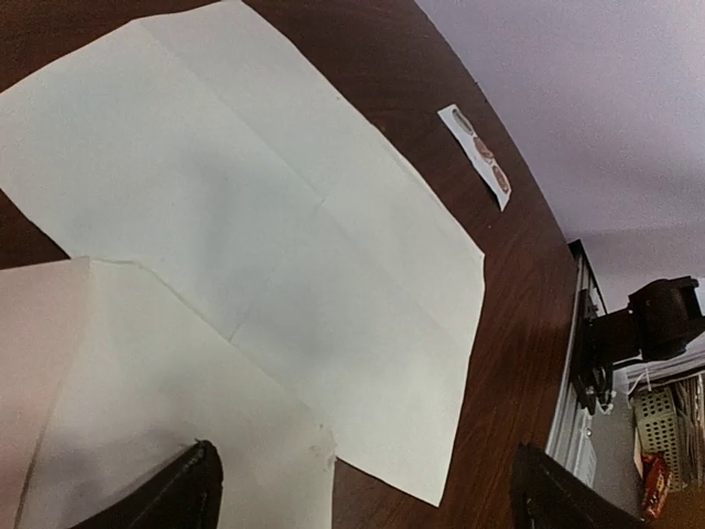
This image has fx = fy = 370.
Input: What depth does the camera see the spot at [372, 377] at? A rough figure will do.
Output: Around 0.16 metres.
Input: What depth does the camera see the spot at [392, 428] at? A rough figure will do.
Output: Around 0.16 metres.
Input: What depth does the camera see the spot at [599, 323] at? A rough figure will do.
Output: Around 0.38 metres.
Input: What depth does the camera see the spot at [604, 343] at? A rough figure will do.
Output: Around 0.37 metres.
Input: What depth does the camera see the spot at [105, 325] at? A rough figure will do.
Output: Around 0.09 metres.
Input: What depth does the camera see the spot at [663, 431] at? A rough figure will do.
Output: Around 0.50 metres.
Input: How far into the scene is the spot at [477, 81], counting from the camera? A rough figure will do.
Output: Around 0.52 metres.
